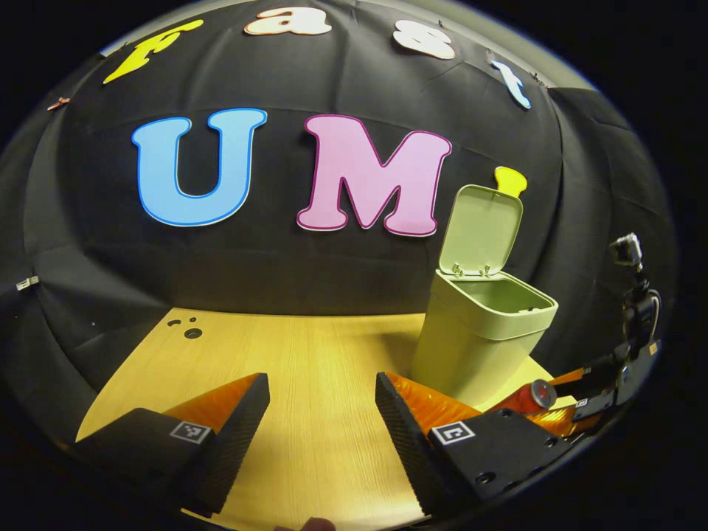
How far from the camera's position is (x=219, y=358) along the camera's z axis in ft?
1.452

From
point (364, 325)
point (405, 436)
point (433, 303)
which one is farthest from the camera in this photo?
point (364, 325)

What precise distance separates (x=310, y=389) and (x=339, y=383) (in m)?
0.065

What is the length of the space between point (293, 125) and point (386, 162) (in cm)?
21.6

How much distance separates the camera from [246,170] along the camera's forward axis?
16.40 inches

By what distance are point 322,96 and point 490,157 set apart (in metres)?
0.458

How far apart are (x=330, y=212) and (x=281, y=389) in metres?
0.438

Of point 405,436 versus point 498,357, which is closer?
point 405,436

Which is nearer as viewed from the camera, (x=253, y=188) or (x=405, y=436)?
(x=405, y=436)

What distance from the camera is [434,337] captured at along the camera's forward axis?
1.344 ft

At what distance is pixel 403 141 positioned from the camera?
449mm

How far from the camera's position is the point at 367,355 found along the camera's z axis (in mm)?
543

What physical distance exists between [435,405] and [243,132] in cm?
55.1

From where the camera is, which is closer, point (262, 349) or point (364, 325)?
point (262, 349)

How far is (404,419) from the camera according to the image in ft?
0.283

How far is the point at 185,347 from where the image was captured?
1.450 ft

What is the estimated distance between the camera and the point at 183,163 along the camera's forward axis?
1.205 feet

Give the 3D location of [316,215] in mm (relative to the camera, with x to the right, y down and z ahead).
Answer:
(-79, -124, 499)

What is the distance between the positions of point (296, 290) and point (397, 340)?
31.4cm

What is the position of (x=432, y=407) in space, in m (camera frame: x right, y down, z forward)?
(0.044, 0.081, 0.096)

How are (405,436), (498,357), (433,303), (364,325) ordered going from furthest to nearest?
(364,325), (433,303), (498,357), (405,436)

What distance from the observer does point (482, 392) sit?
13.70 inches

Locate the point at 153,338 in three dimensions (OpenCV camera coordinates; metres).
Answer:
(-0.532, 0.223, 0.434)
